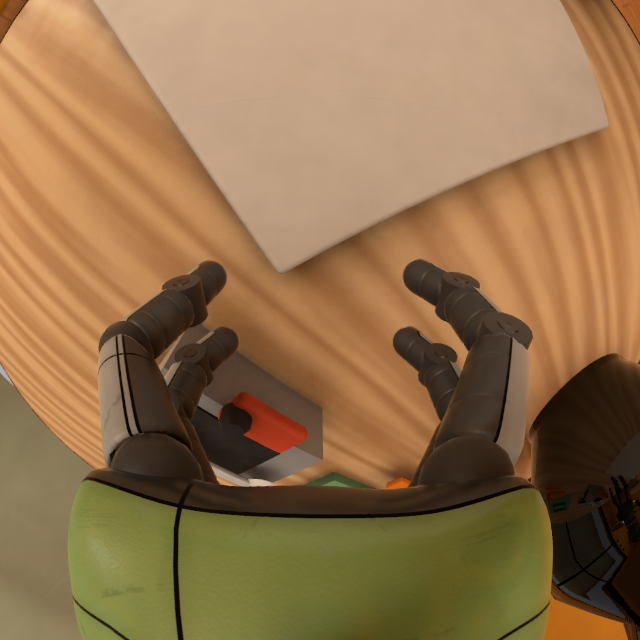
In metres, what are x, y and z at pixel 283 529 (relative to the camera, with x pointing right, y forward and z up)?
(-0.004, 0.026, -0.024)

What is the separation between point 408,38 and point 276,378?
0.239m

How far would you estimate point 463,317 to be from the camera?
88 mm

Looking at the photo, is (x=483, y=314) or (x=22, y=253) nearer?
(x=483, y=314)

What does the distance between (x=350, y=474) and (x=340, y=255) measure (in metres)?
0.270

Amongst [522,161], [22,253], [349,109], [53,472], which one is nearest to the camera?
[349,109]

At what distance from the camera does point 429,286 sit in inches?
4.33

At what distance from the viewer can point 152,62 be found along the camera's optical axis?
3.46 inches

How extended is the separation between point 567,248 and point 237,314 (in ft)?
0.839

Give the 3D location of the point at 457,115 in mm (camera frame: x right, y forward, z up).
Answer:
(70, 108, 104)

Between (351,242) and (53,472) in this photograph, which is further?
(53,472)

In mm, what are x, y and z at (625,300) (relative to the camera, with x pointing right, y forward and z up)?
(329, 182, 21)

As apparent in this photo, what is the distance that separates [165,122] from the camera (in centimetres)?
12.1

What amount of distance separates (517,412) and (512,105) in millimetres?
159

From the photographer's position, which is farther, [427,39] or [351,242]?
[351,242]

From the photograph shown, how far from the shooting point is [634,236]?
0.145 m

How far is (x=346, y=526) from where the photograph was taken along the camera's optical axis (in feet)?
0.089

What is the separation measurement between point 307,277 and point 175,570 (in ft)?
0.544

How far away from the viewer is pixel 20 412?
68.9 centimetres

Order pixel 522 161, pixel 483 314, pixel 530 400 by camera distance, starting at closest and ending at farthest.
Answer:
pixel 483 314
pixel 522 161
pixel 530 400

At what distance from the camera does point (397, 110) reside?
0.109m

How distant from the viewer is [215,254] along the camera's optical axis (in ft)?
0.550
